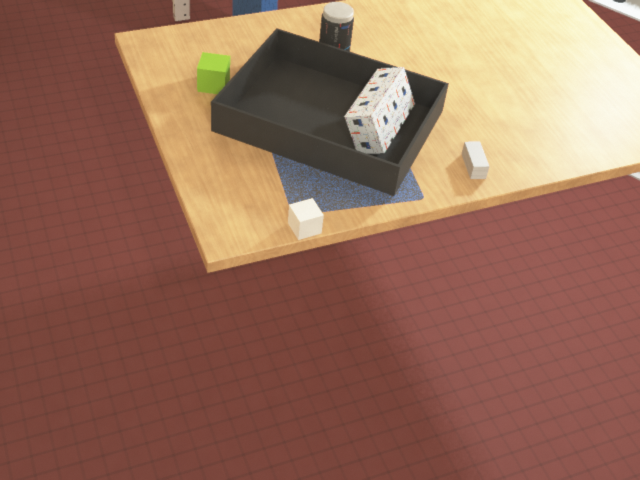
(1) I want the one farther from the camera, the cube located at (x=305, y=219) or the jar located at (x=337, y=25).
Solution: jar
(2) I want the one farther from the camera, the spot at (x=403, y=236) or the block located at (x=475, y=160).
Solution: spot at (x=403, y=236)
(3) I want the one farther from the camera, the box located at (x=380, y=110) or the spot at (x=87, y=161).
Solution: spot at (x=87, y=161)
(4) Please tell me the depth of the spot at (x=483, y=462) as seen from the camera. In metres, please. Leave out the unit.
Solution: 2.33
(5) Is the distance from the camera to the spot at (x=367, y=140) greater than the distance to the spot at (x=469, y=40)? Reply YES or NO.
Solution: NO
(6) So how far away from us is the spot at (x=367, y=166) in this picture (metres)? Leave out the unit.
Solution: 1.70
(7) i need the depth for the spot at (x=278, y=100)
In metres, please. Leave out the unit.
Solution: 1.90
(8) Between the spot at (x=469, y=40) and the jar located at (x=337, y=25), what's the distance (metres)? Leave out the unit.
Solution: 0.38
